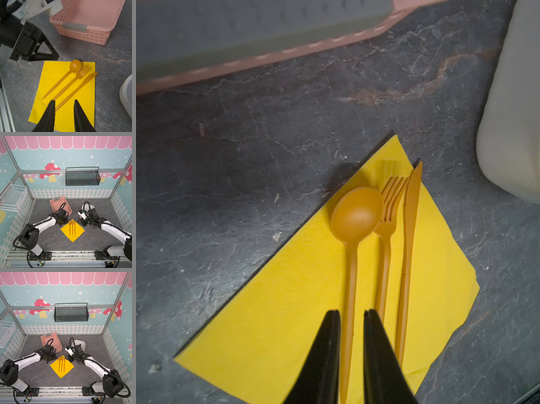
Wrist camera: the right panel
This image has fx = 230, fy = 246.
Prompt: Tell me how much farther the gripper must advance to line up with the white tub near (530, 123).
Response: 0.107 meters.

Prompt: How far must the end effector travel sideways and vertically to aim directly at the white tub near (530, 123)?
Response: 0.134 meters right, then 0.058 meters up.

